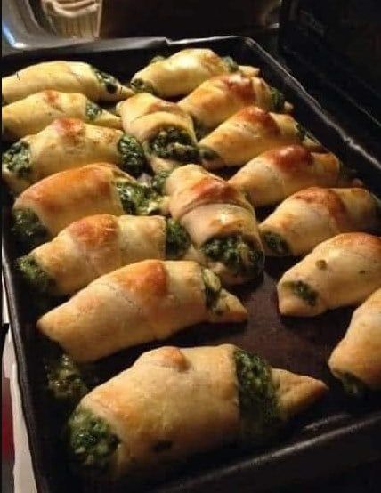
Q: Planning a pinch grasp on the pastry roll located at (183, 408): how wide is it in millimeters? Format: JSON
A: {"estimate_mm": 51}
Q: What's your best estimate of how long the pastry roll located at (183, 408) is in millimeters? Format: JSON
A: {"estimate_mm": 120}
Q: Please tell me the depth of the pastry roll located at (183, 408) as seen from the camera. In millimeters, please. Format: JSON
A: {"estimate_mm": 484}
